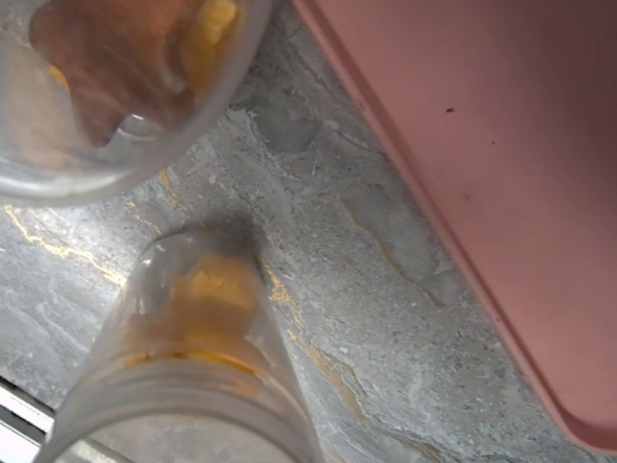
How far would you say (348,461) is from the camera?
0.735 feet

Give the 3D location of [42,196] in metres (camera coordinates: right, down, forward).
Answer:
(-0.116, -0.016, 0.164)

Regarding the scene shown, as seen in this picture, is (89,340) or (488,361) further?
(488,361)

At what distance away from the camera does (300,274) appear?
0.197m

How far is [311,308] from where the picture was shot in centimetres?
20.2

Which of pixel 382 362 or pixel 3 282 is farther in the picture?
pixel 382 362

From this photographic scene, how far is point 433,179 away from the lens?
0.647 ft

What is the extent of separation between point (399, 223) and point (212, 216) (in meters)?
0.081

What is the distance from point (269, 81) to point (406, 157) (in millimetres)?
63

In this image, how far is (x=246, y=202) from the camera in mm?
185

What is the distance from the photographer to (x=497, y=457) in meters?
0.240

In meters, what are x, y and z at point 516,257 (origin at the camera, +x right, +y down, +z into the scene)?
(0.084, 0.012, 0.213)

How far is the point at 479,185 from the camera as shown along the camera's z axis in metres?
0.203

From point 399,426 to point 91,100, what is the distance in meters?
0.201

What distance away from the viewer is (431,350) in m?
0.219

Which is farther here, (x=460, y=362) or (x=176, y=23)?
(x=460, y=362)

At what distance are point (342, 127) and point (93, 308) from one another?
0.134 metres

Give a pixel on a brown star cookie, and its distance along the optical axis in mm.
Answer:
(117, 27), 97 mm
